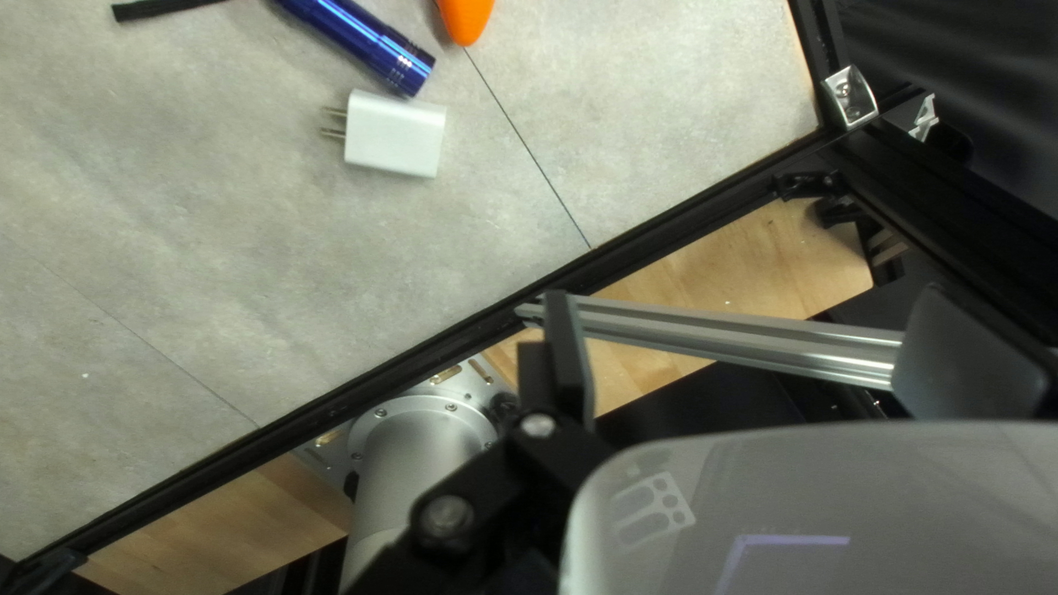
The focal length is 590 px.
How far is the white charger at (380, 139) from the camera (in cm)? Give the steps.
Actual size ≈ 3.9 cm
Endpoints: (375, 167), (388, 97)
Size in pixels = √((388 − 375)² + (167 − 97)²) = 71 px
Depth = focal length × actual size / size in pixels = 590 × 3.9 / 71 = 32.4 cm
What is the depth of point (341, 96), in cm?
33.6
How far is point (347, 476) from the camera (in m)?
0.501
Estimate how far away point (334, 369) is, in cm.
44.8
